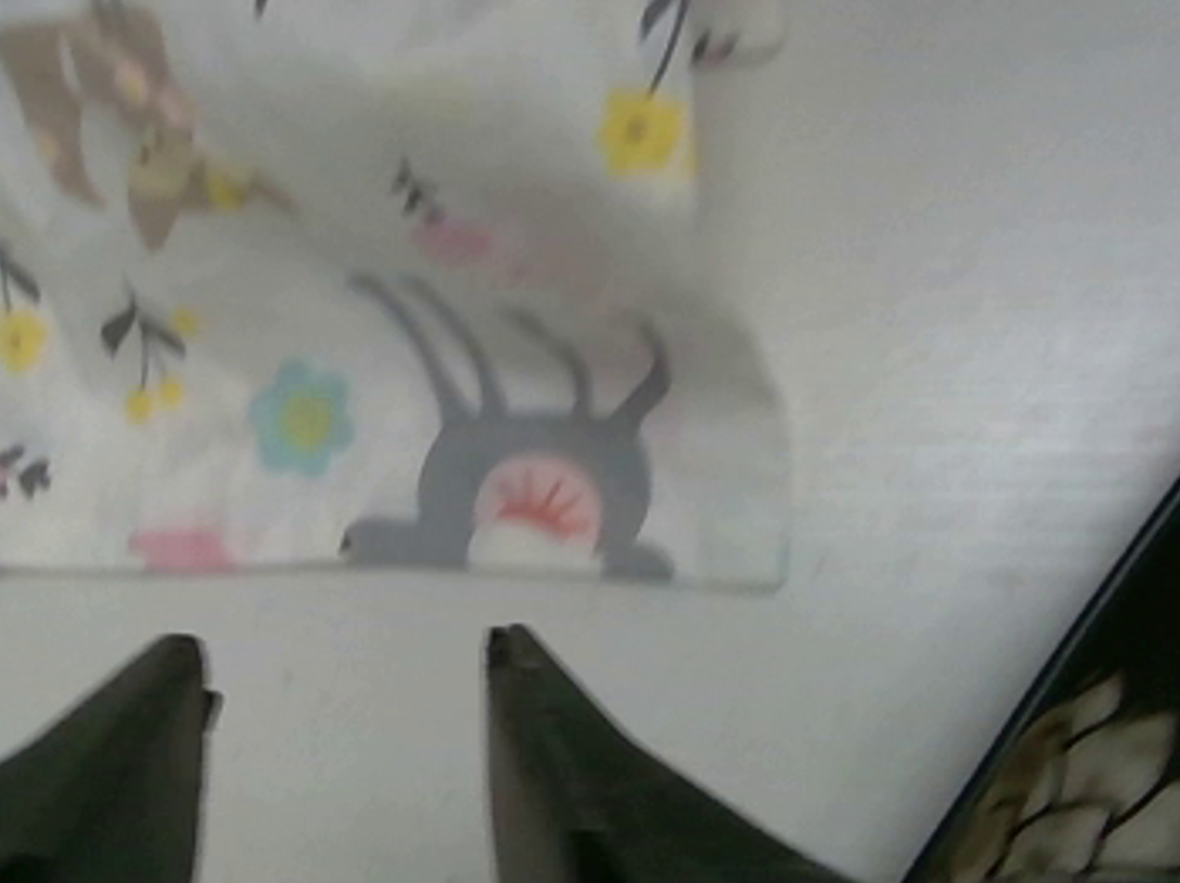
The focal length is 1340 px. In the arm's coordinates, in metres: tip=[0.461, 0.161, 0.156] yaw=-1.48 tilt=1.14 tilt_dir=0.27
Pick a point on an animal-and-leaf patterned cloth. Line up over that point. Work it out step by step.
Animal-and-leaf patterned cloth: at (139, 156)
Going straight down, the gripper lands at: (601, 716)
Error right in the picture ≈ -0.083 m
Error up in the picture ≈ 0.117 m
Picture right, in the arm's axes = (cos(yaw), sin(yaw)) = (cos(-1.48), sin(-1.48)) = (0.091, -0.996)
Picture up, in the arm's axes = (-sin(yaw), cos(yaw)) = (0.996, 0.091)
Move = error right · picture right + error up · picture up = -0.083 · (0.091, -0.996) + 0.117 · (0.996, 0.091) = (0.109, 0.093) m
New position = tip + move = (0.461, 0.161) + (0.109, 0.093) = (0.570, 0.254) m
Length of the move = √(0.109² + 0.093²) = 0.143 m
Lined up before the move (within 0.02 m)? 0.143 ≥ 0.02, so no
